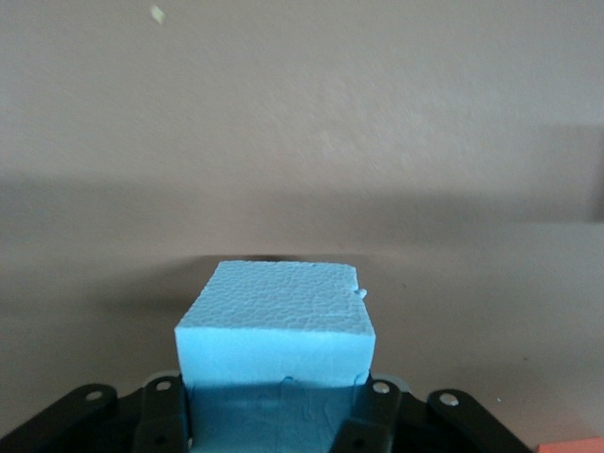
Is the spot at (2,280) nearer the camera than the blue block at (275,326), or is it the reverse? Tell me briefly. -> The blue block at (275,326), by the look of it.
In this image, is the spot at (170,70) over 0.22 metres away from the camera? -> No
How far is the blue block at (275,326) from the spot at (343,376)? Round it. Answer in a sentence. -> I get 0.03 metres.
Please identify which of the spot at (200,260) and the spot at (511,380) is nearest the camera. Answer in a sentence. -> That's the spot at (200,260).
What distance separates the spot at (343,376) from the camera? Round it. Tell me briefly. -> Depth: 0.11 metres.
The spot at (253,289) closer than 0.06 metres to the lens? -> No
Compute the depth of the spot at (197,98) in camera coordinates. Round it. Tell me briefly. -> Maybe 0.17 metres.
